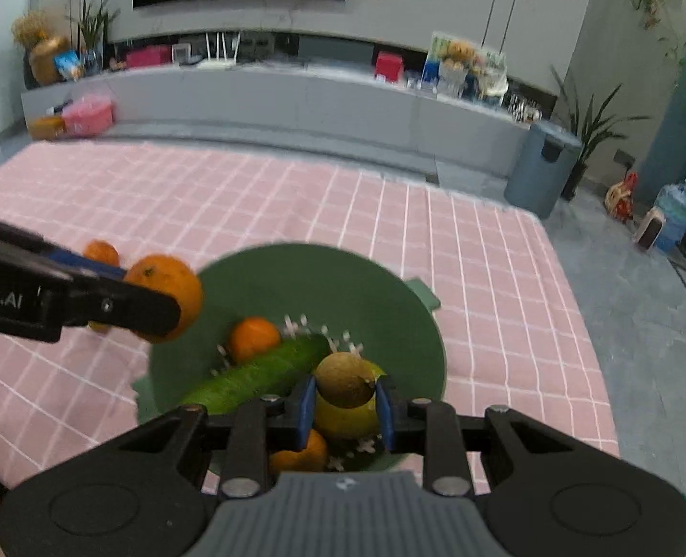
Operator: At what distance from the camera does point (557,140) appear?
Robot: Approximately 112.7cm
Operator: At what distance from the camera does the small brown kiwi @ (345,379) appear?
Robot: Approximately 14.0cm
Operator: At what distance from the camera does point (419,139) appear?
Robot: Approximately 159.2cm
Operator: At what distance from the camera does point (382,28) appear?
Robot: Approximately 144.2cm
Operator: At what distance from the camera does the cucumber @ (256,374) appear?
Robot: Approximately 22.1cm
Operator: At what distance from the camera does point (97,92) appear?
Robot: Approximately 153.9cm
